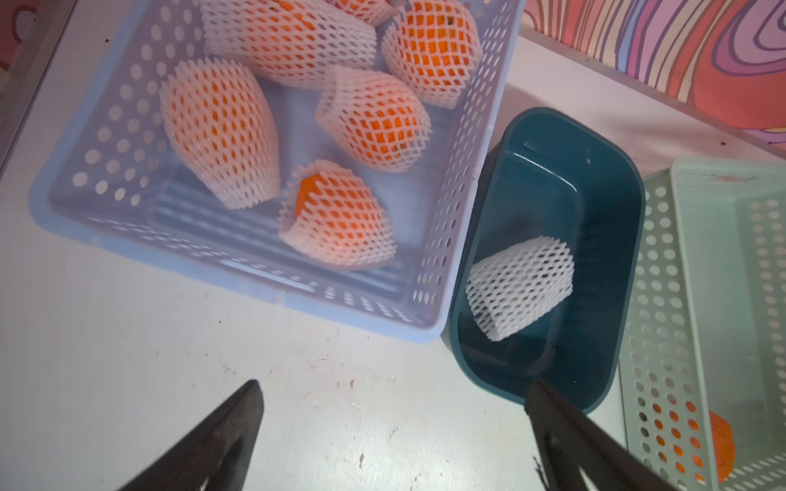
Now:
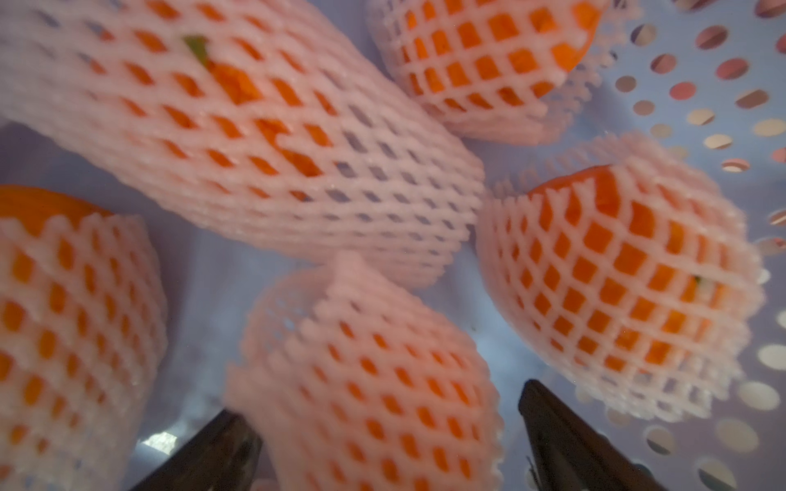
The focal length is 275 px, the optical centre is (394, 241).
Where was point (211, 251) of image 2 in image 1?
[280, 108]
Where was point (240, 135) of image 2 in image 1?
[291, 20]
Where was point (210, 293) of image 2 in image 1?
[285, 125]
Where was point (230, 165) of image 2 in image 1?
[291, 30]
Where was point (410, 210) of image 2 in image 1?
[349, 40]
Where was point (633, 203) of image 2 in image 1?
[414, 5]
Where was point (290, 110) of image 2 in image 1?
[302, 10]
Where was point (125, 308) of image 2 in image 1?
[266, 104]
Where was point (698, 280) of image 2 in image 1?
[440, 18]
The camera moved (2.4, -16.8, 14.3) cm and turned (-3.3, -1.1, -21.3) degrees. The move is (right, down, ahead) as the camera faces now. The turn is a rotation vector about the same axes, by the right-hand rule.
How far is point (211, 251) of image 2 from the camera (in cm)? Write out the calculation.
In image 1: (280, 108)
Lens distortion: small, but non-square pixels can throw off triangulation
Estimated depth ~ 11.2 cm
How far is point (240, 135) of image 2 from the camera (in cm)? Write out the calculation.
In image 1: (291, 20)
Lens distortion: small, but non-square pixels can throw off triangulation
Estimated depth ~ 6.1 cm
